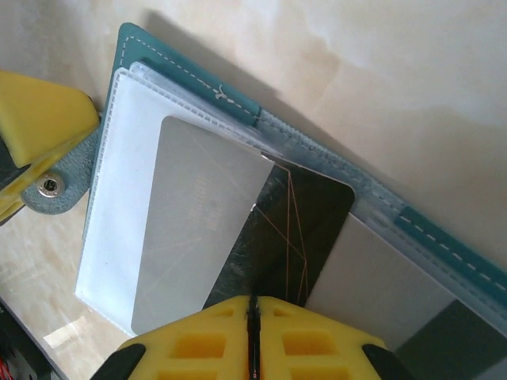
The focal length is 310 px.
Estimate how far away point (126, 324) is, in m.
0.13
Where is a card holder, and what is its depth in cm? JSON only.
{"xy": [190, 77], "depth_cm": 9.1}
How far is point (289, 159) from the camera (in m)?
0.08
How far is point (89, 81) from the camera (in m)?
0.13
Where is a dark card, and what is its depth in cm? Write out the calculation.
Position in the image: (305, 222)
Opposite edges: (242, 230), (321, 269)
Size in pixels = sqrt((321 - 242)^2 + (269 - 230)^2) = 88 px
Real size: about 2.4 cm
Distance from the camera = focal length * real size / size in pixels = 310 * 2.4 / 88 = 8.5 cm
